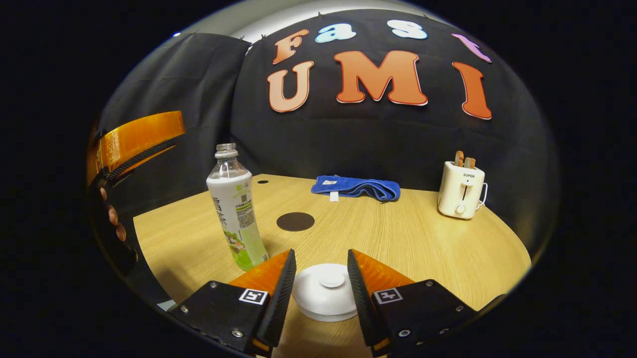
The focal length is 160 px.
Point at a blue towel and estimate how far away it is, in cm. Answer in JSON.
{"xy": [381, 189], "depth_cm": 50.1}
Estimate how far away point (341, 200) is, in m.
0.528
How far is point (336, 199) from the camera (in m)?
0.530
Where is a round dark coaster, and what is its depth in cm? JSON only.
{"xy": [295, 222], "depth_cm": 38.0}
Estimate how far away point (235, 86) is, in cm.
79.9
